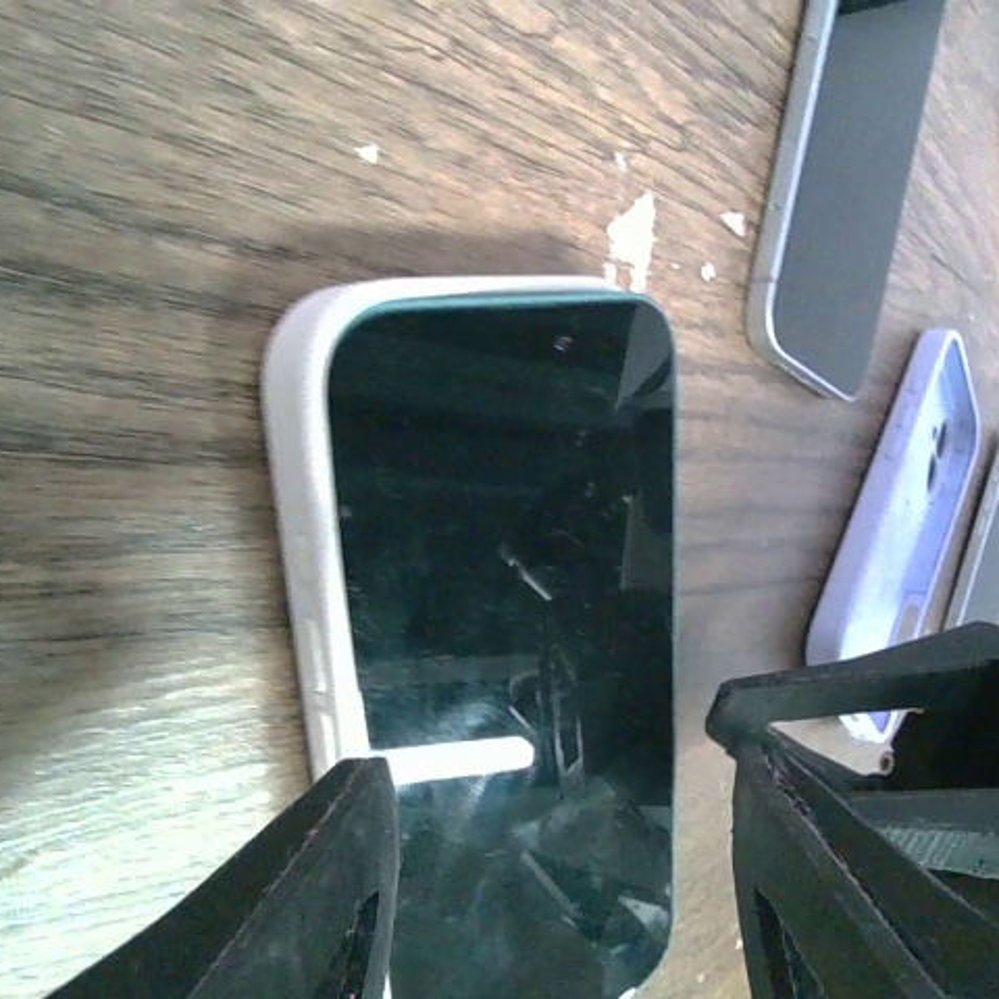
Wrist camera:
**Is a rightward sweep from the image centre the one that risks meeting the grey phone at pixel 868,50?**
yes

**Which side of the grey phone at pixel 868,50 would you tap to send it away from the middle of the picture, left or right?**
left

